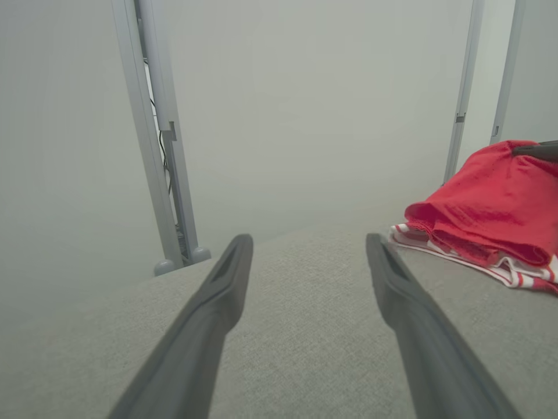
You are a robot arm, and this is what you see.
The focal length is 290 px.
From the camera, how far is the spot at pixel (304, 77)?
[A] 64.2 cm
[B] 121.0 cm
[A] 64.2 cm
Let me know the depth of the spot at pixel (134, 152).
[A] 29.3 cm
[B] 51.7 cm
[B] 51.7 cm
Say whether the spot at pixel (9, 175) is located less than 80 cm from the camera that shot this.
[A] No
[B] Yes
[B] Yes
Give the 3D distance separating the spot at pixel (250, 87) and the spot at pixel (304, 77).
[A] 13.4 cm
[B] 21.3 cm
[A] 13.4 cm
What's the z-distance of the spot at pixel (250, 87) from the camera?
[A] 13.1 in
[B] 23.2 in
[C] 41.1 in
[B] 23.2 in
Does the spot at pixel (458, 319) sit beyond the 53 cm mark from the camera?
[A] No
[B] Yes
[A] No
